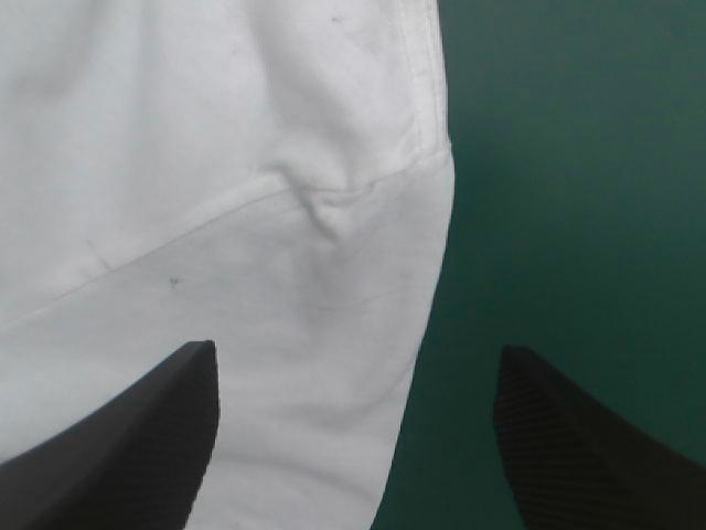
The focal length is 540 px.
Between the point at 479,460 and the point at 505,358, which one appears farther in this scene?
the point at 479,460

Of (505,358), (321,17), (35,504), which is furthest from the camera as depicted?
(321,17)

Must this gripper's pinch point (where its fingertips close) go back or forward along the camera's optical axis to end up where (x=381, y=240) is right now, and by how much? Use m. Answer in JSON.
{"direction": "forward", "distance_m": 0.055}

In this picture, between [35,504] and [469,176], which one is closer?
[35,504]

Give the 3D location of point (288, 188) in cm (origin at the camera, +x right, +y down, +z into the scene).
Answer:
(-2.0, -1.6, 17.3)

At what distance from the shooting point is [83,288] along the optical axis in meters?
0.185

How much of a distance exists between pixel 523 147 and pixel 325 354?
9.6 cm

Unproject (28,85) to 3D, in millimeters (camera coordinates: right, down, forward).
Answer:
(-97, -46, 164)

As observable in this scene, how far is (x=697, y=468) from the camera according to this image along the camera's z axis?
0.246 ft

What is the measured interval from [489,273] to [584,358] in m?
0.047

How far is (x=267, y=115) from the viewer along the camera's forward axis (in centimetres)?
16.6

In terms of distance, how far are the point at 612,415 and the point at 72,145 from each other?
162 millimetres

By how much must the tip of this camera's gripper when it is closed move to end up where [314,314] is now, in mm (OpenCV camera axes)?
(-14, -7, 64)

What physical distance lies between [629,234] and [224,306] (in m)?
0.135

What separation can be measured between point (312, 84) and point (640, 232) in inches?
4.46

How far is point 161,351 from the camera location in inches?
7.57

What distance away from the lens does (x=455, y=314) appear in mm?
186

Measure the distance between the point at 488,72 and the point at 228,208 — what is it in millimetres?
90

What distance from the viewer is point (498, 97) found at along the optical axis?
163mm

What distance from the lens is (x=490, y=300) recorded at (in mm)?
184

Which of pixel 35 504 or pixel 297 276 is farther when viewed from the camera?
pixel 297 276

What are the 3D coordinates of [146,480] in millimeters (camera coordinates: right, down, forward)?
(-32, 37, 85)

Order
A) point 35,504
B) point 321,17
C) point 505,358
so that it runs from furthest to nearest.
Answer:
1. point 321,17
2. point 505,358
3. point 35,504

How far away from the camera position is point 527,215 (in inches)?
6.85

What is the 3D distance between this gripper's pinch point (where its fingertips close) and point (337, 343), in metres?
0.068

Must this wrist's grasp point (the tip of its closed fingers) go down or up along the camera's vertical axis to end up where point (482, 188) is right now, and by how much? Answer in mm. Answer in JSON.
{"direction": "up", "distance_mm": 48}

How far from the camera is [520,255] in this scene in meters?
0.178
